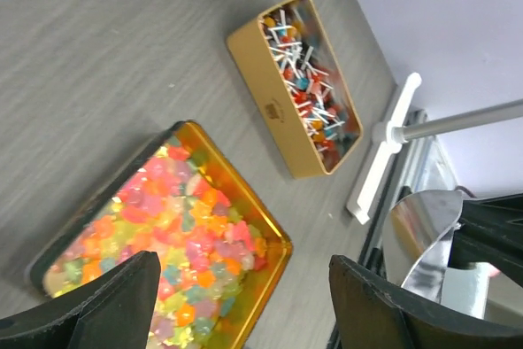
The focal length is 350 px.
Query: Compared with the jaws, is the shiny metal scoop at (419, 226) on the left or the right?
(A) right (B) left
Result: (A)
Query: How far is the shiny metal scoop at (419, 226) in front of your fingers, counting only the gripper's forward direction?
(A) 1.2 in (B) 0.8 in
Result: (A)
